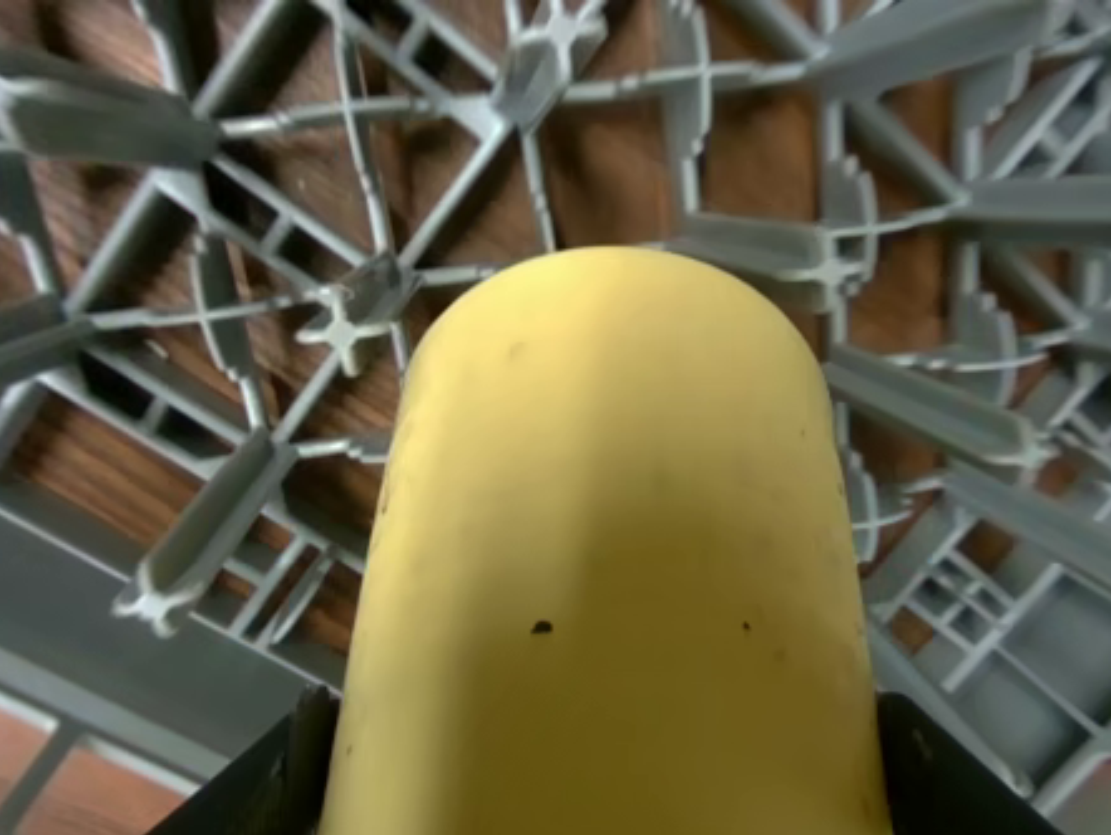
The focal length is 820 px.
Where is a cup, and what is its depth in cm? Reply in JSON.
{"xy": [612, 554], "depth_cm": 8.0}
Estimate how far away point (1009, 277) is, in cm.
21.9
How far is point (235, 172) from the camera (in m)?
0.175
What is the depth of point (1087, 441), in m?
0.235
